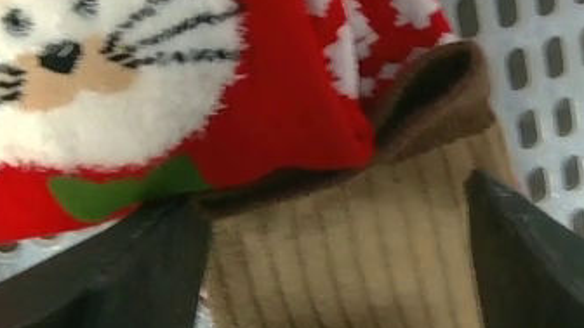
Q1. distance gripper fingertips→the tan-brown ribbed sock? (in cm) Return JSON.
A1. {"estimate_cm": 2.4}

